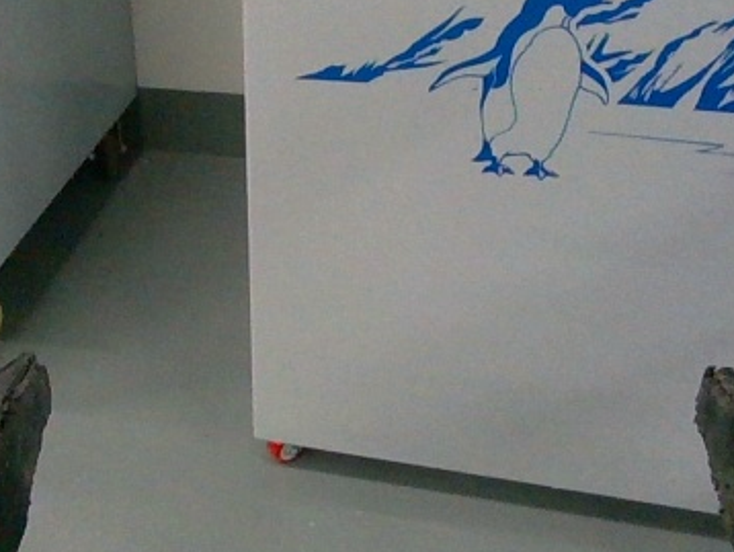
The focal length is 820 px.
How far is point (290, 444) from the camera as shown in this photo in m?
0.635

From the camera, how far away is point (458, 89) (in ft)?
1.552

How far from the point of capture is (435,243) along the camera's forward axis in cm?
53.0

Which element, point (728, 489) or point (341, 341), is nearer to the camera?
point (728, 489)

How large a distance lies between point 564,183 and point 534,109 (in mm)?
50

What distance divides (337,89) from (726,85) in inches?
8.44

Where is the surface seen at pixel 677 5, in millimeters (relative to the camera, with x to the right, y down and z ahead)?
(161, -141, 431)

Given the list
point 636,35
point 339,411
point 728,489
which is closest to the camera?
point 728,489

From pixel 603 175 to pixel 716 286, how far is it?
0.344 ft

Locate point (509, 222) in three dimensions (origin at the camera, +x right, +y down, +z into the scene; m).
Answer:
(0.087, -0.033, 0.513)

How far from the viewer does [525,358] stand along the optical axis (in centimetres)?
56.0

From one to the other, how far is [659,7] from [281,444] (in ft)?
1.397

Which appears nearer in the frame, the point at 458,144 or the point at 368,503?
the point at 458,144

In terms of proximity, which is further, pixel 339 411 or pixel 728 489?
pixel 339 411

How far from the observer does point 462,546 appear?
666 millimetres

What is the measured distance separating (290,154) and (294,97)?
3.9 centimetres

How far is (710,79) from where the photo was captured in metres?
0.450

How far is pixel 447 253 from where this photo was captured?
53.2 cm

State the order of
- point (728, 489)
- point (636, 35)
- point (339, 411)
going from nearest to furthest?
point (728, 489) → point (636, 35) → point (339, 411)

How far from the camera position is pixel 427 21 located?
1.487ft

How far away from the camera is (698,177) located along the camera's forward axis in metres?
0.483

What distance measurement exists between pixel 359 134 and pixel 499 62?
93 mm

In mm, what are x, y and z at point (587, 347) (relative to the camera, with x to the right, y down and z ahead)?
(141, 45, 545)
